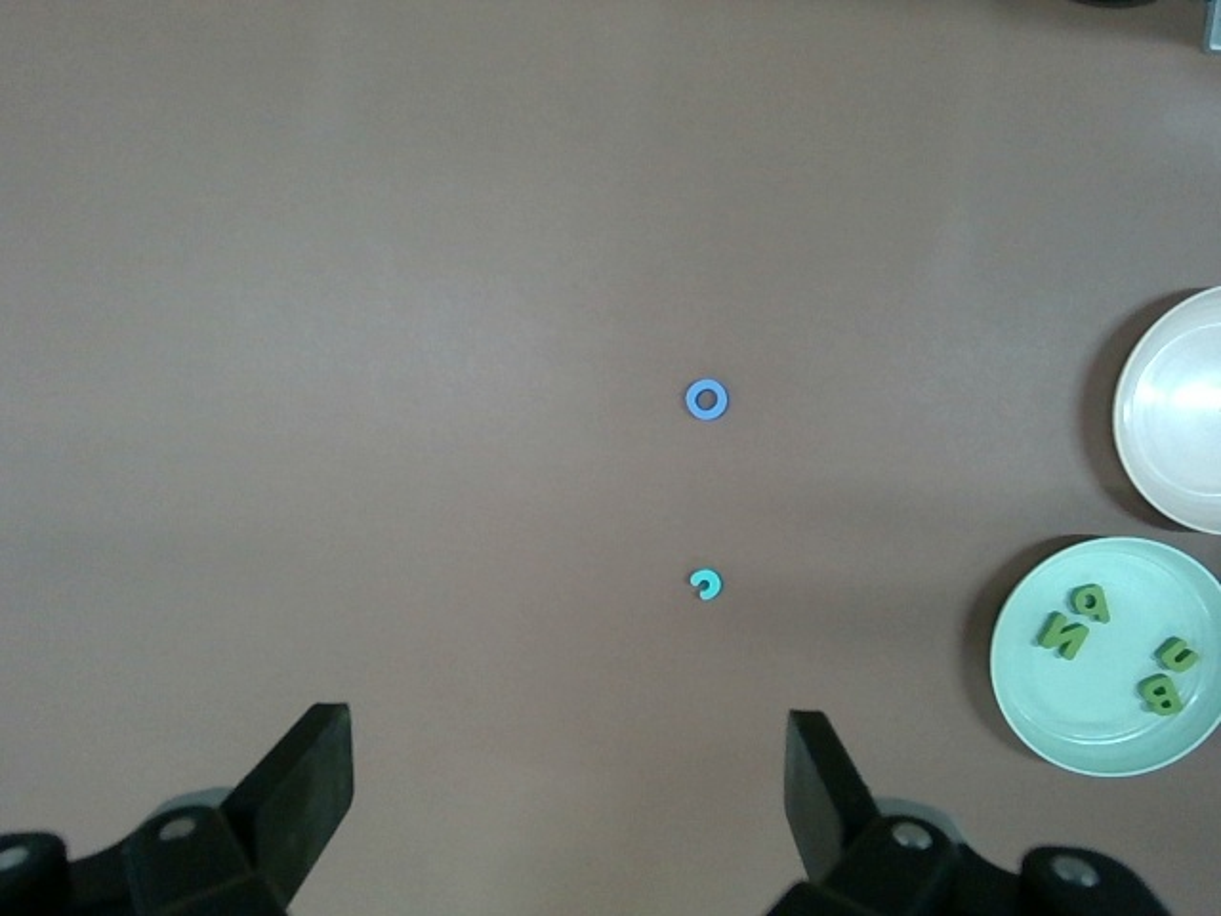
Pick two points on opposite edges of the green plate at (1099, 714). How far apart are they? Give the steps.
Actual size ~ 19.8 cm
Edges: (1105, 539), (1105, 775)
Apparent size = 775 - 539 = 236 px
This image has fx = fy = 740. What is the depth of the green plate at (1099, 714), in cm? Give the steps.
Depth = focal length * actual size / apparent size = 740 * 19.8 / 236 = 62.1 cm
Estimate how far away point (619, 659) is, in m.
0.634
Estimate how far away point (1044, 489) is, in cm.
60.8
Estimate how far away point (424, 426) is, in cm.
62.3
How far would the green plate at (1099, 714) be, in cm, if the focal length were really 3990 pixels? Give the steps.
Depth = focal length * actual size / apparent size = 3990 * 19.8 / 236 = 334.8 cm
